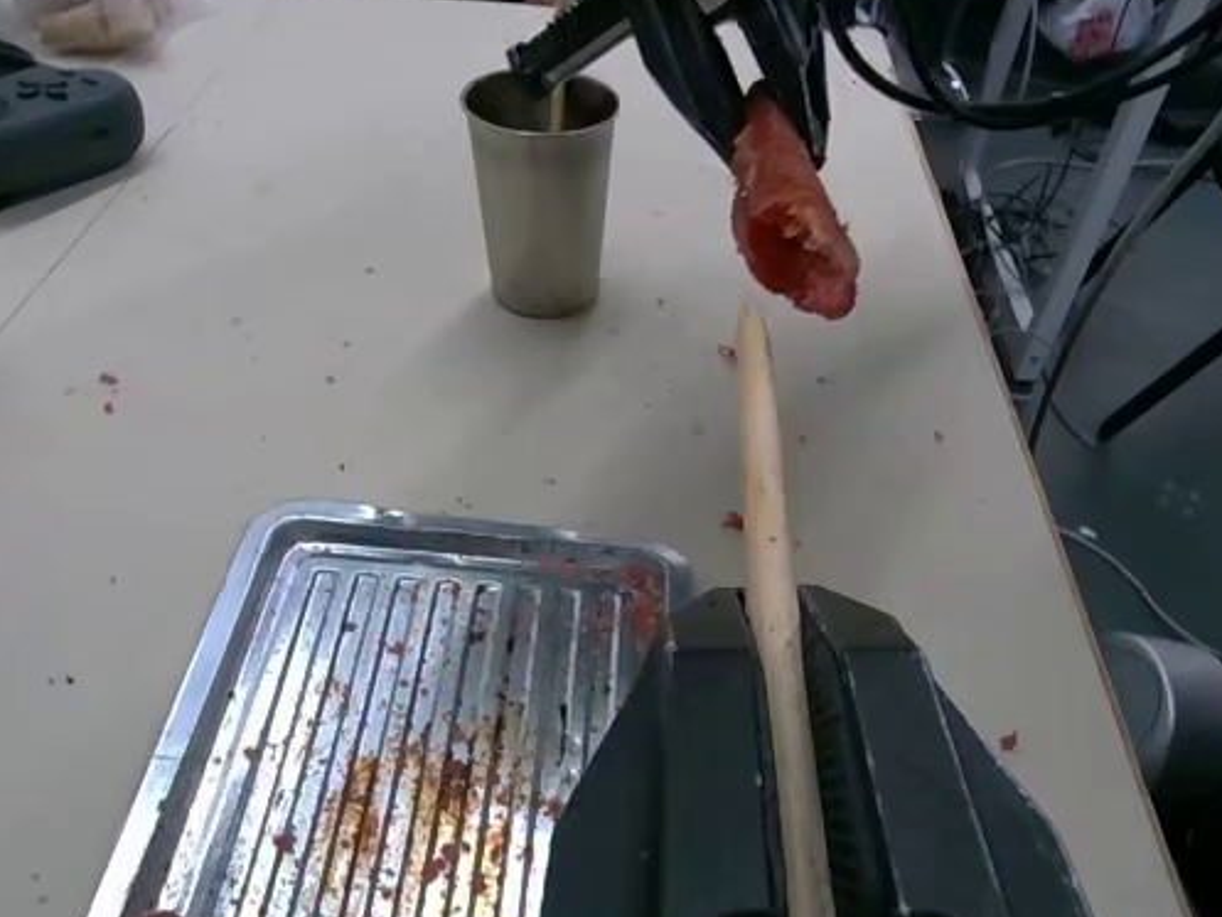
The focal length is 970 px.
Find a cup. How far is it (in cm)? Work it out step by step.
Location: (542, 178)
Edge pixels: (479, 192), (607, 200)
Size in pixels = sqrt((607 - 479)**2 + (200 - 192)**2) = 128 px
Real size ~ 5.0 cm
Depth = focal length * real size / size in pixels = 970 * 5.0 / 128 = 37.9 cm
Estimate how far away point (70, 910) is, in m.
0.228
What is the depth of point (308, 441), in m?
0.348
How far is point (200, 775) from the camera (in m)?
0.249
